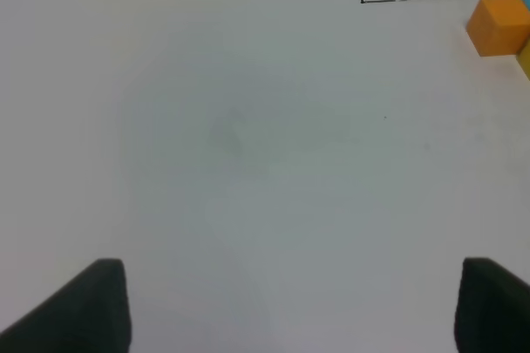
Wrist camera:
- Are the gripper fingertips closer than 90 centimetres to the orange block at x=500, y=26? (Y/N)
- Y
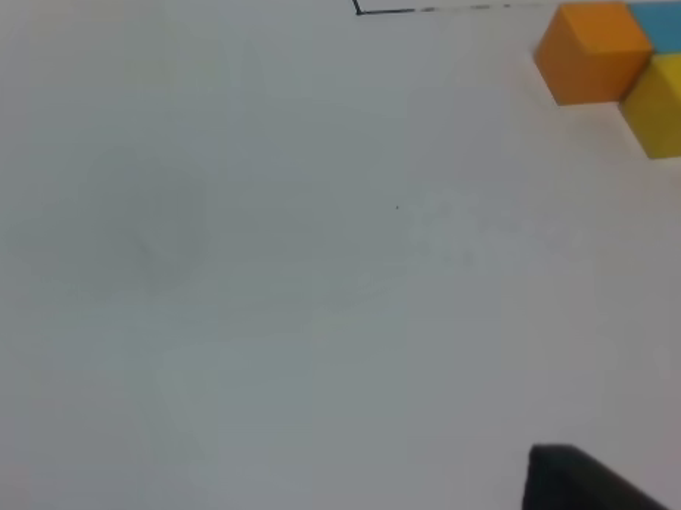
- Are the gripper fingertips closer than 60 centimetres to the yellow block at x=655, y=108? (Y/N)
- Y
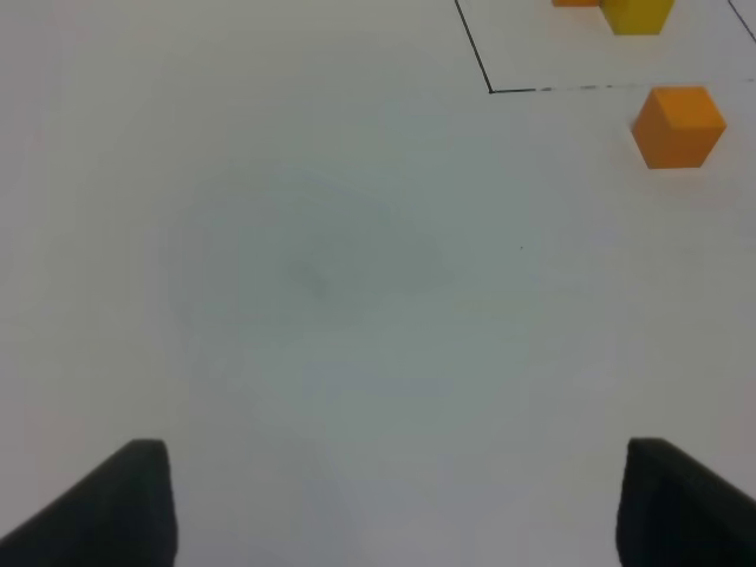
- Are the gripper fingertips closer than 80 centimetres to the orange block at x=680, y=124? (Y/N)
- Y
